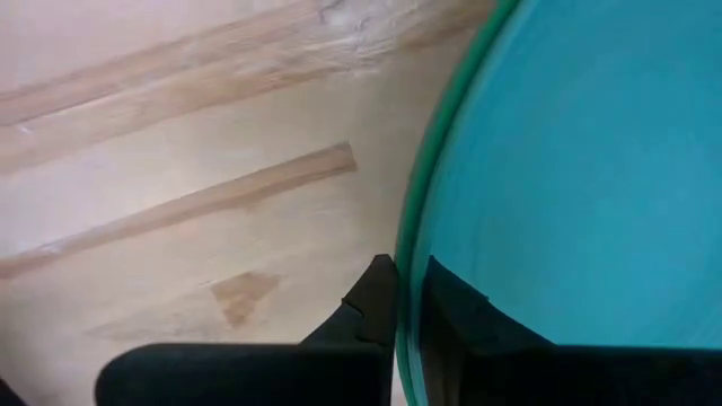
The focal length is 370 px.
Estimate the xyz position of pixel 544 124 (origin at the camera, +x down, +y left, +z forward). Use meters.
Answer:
(-0.027, -0.060, 0.122)

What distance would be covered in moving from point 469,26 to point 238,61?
0.318ft

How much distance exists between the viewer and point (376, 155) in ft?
0.541

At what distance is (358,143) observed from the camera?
16.2 cm

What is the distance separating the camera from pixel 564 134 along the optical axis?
0.414 feet

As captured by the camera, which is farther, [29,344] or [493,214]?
[29,344]

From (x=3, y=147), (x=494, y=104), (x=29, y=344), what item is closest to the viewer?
(x=494, y=104)

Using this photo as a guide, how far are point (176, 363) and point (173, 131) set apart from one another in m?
0.133

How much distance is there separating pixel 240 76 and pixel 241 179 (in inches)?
1.66

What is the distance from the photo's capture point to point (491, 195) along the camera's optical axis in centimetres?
12.3

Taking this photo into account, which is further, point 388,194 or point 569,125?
point 388,194

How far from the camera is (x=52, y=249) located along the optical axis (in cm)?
15.0

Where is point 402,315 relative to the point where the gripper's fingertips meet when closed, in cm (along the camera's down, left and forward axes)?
(0.8, 0.1, -1.9)

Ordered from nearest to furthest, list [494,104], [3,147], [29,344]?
[494,104] → [3,147] → [29,344]

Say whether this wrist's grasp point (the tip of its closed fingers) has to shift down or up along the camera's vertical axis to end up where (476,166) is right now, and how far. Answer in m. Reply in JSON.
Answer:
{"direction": "up", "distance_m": 0.032}

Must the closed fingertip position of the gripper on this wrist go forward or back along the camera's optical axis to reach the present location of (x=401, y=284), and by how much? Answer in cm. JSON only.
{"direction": "back", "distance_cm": 2.3}

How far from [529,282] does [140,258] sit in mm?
162

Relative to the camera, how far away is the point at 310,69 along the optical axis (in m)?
0.147

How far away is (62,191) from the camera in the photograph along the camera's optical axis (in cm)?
14.3

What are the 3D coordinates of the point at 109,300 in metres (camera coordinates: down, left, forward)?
(0.042, 0.114, 0.162)

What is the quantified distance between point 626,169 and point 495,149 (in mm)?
63

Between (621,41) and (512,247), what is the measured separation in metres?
0.078

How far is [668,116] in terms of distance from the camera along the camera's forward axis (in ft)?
0.455

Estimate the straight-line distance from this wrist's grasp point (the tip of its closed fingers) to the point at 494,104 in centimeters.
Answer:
5.9

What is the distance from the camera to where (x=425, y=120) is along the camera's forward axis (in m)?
0.165

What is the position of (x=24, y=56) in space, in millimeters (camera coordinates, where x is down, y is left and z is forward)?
(-52, 119, 126)
